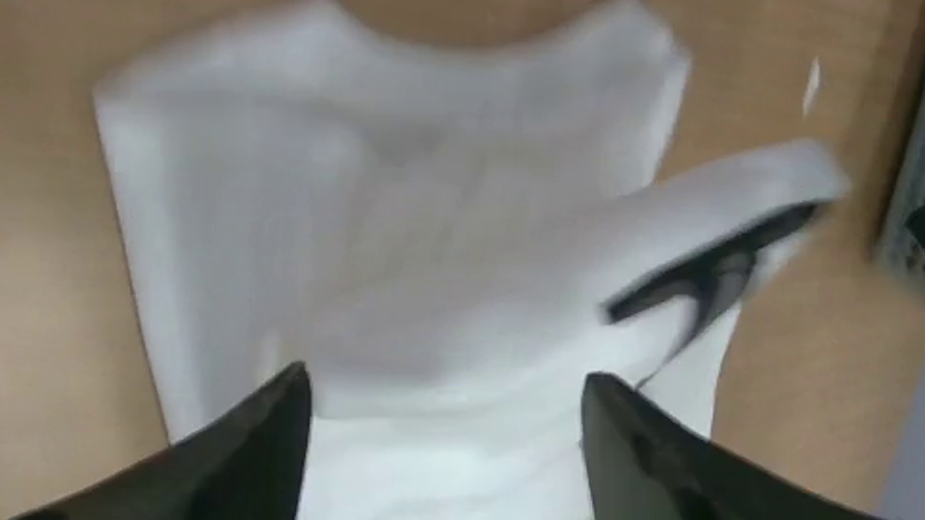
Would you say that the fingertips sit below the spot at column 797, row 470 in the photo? No
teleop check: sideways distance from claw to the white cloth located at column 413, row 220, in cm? 1.8cm left
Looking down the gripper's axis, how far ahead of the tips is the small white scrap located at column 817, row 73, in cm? 29.2cm
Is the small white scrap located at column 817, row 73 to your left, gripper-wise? No
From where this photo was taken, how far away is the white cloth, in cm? 30.6cm
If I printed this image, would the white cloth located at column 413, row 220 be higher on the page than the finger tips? Yes
